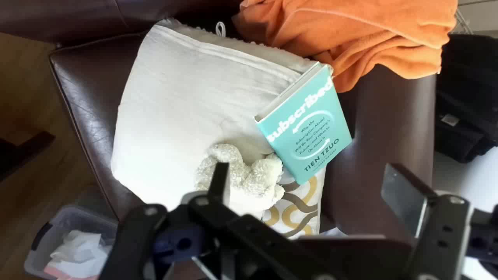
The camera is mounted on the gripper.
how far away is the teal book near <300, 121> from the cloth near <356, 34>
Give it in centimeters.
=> Roughly 20.3 cm.
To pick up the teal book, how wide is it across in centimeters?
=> I'd put it at 15.9 cm.
